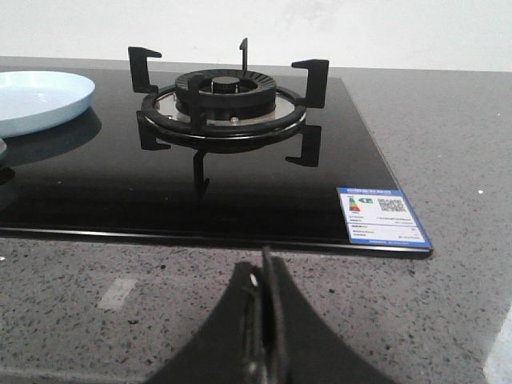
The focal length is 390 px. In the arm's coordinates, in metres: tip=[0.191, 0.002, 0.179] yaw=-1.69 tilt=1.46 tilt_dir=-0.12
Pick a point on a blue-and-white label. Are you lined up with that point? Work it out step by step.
Blue-and-white label: pixel (379, 215)
Going straight down, the gripper lands: below the image
Error right in the image ≈ 0.078 m
Error up in the image ≈ 0.132 m
Image right, in the arm's axes = (cos(yaw), sin(yaw)) = (cos(-1.69), sin(-1.69)) = (-0.119, -0.993)
Image up, in the arm's axes = (-sin(yaw), cos(yaw)) = (0.993, -0.119)
Move = error right × image right + error up × image up = 0.078 × (-0.119, -0.993) + 0.132 × (0.993, -0.119) = (0.122, -0.093) m
Goal = tip + move = (0.191, 0.002) + (0.122, -0.093) = (0.313, -0.091) m
Distance to move = √(0.122² + (-0.093)²) = 0.153 m
Lined up (within 0.02 m)? 0.153 ≥ 0.02, so no
